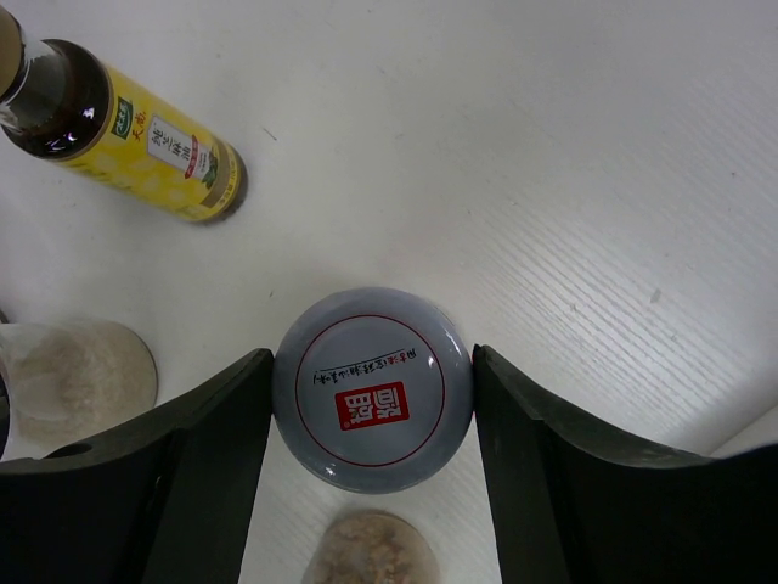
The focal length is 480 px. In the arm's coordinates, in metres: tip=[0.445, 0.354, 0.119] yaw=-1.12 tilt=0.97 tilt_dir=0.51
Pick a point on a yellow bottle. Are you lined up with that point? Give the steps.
Yellow bottle: pixel (71, 110)
Spot straight below the gripper: (374, 357)
Offset right in the image ≈ -0.086 m
Offset up in the image ≈ 0.073 m
Image right, in the arm's axes = (cos(yaw), sin(yaw)) = (cos(-1.12), sin(-1.12)) = (0.436, -0.900)
Image up, in the arm's axes = (-sin(yaw), cos(yaw)) = (0.900, 0.436)
Move = offset right · image right + offset up · image up = -0.086 · (0.436, -0.900) + 0.073 · (0.900, 0.436) = (0.028, 0.109) m
Goal = tip + move = (0.445, 0.354) + (0.028, 0.109) = (0.473, 0.463) m
Distance to move = √(0.028² + 0.109²) = 0.113 m
Lined up (within 0.02 m)? 0.113 ≥ 0.02, so no
